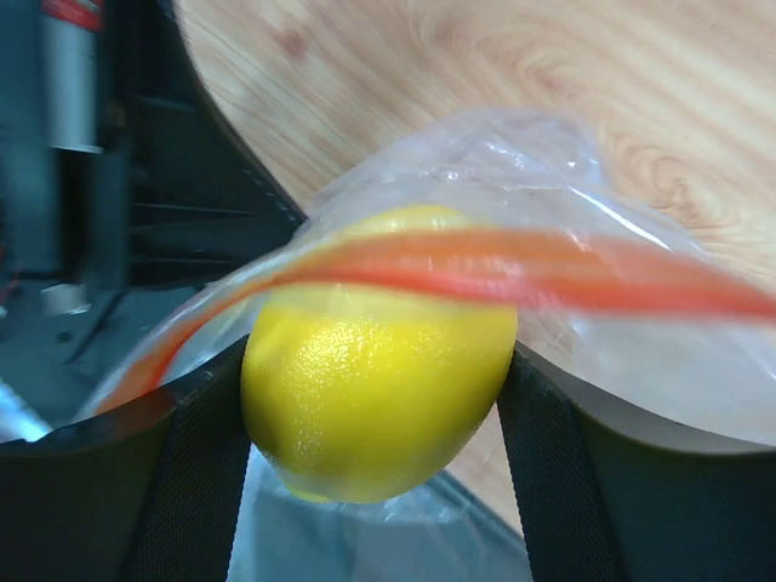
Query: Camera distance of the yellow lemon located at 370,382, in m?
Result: ~0.103 m
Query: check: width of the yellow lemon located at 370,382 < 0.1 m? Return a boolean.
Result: true
